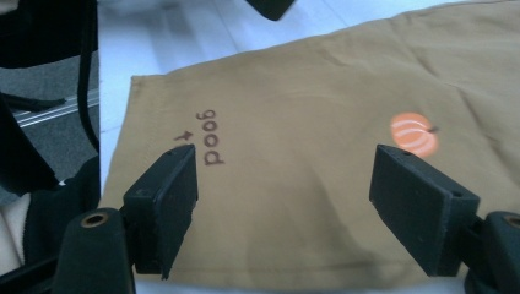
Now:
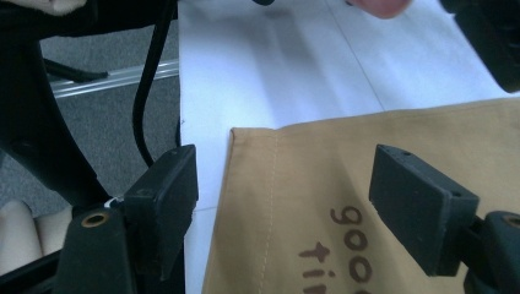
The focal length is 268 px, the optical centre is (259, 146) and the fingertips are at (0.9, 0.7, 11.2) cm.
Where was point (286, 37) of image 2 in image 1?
[174, 20]
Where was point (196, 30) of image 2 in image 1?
[110, 24]
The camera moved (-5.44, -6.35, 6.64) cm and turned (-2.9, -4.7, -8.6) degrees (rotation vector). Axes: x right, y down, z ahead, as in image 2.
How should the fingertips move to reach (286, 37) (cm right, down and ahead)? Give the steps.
Same point in image 1: (174, 20)
Lens distortion: small
Without the rotation = (174, 20) rotated by (2.9, 4.7, 8.6) degrees = (216, -4)
Shift in x = 216 - 286 = -70 px
Pixels from centre = 216 - 259 = -43 px
Depth = (focal length * move right - pixels from centre * move ahead) / shift = (268 * (-5.44) - (-43) * 6.64) / (-70) = (-1457.92 - (-285.52)) / (-70) = -1172.4 / (-70) = 16.7 cm
Right of the camera = (x - centre x) * depth / focal length = (286 - 259) * 16.7 / 268 = 1.7 cm
Down from the camera = (y - centre y) * depth / focal length = (37 - 146) * 16.7 / 268 = -6.8 cm
From the fingertips = (right, down, depth) - fingertips = (1.7, -6.8, 16.7) - (0.9, 0.7, 11.2) = (0.8, -7.5, 5.5) cm
Would closing now pinch that exact spot? no
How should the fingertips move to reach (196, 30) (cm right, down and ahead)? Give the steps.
Same point in image 1: (110, 24)
Lens distortion: small
Without the rotation = (110, 24) rotated by (2.9, 4.7, 8.6) degrees = (154, -7)
Shift in x = 154 - 196 = -42 px
Pixels from centre = 154 - 259 = -105 px
Depth = (focal length * move right - pixels from centre * move ahead) / shift = (268 * (-5.44) - (-105) * 6.64) / (-42) = (-1457.92 - (-697.2)) / (-42) = -760.72 / (-42) = 18.1 cm
Right of the camera = (x - centre x) * depth / focal length = (196 - 259) * 18.1 / 268 = -4.3 cm
Down from the camera = (y - centre y) * depth / focal length = (30 - 146) * 18.1 / 268 = -7.8 cm
From the fingertips = (right, down, depth) - fingertips = (-4.3, -7.8, 18.1) - (0.9, 0.7, 11.2) = (-5.2, -8.5, 6.9) cm
Would closing now pinch that exact spot? no
